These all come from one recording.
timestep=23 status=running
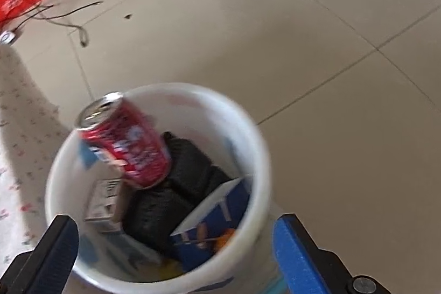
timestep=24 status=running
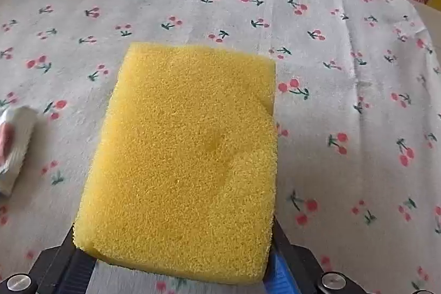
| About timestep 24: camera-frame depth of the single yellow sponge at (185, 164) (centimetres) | 10.0 |
